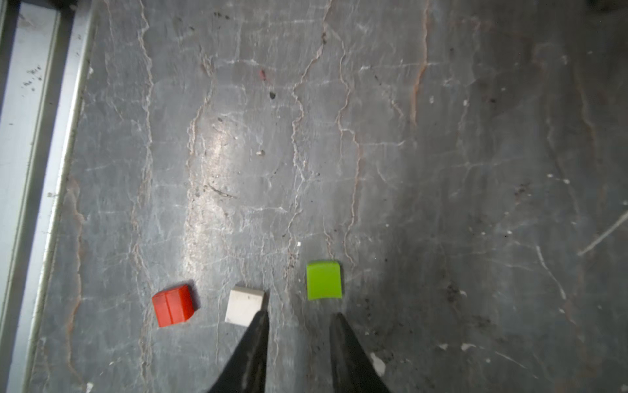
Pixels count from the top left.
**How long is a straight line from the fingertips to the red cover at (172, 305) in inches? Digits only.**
2.9

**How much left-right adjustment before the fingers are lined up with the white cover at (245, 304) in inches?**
left by 1.3

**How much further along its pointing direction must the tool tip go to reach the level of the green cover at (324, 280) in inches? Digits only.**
1.0

